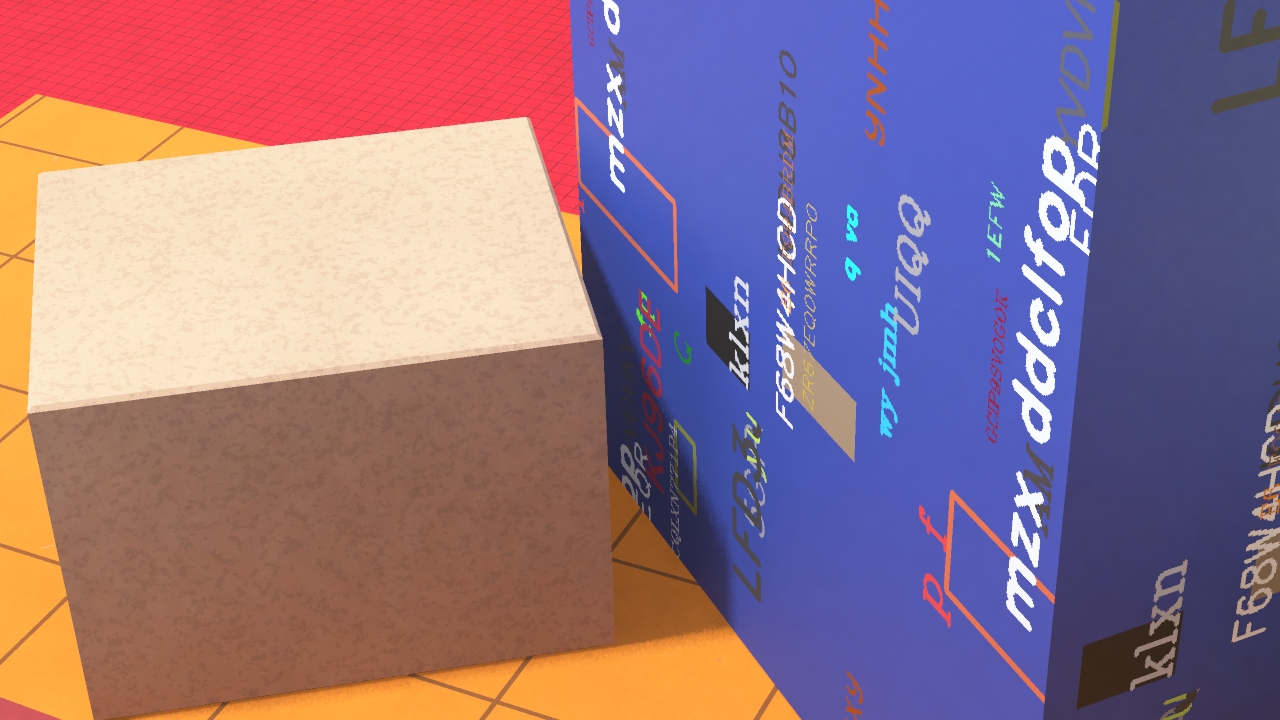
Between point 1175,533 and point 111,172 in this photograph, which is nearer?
point 1175,533

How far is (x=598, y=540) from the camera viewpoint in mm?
401

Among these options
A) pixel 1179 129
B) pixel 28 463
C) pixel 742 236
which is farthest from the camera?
pixel 28 463

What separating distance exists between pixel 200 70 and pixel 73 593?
1.989 m

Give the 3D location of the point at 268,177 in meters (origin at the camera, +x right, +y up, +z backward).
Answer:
(-0.069, 0.034, -0.423)

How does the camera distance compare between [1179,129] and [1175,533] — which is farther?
[1175,533]

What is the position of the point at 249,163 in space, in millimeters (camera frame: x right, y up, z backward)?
(-73, 37, -428)

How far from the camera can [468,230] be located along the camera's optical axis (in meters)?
0.406

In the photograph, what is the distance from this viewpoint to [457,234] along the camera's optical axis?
0.405 metres

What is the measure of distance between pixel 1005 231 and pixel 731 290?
0.306 feet

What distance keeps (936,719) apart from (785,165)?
86mm

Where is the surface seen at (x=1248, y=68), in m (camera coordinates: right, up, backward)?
(0.071, 0.034, -0.267)

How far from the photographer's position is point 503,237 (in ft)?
1.324

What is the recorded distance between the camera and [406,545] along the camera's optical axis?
0.393 metres

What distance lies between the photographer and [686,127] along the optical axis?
376mm

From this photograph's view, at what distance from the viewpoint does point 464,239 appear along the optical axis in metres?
0.403

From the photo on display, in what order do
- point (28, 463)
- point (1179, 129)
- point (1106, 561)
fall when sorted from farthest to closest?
point (28, 463)
point (1106, 561)
point (1179, 129)

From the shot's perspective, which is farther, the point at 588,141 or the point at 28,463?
the point at 28,463

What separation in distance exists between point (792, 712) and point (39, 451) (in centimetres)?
13.5

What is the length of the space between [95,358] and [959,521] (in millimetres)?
146

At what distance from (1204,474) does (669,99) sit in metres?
0.120

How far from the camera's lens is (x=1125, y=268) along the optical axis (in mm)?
275

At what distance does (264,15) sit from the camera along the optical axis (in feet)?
7.929
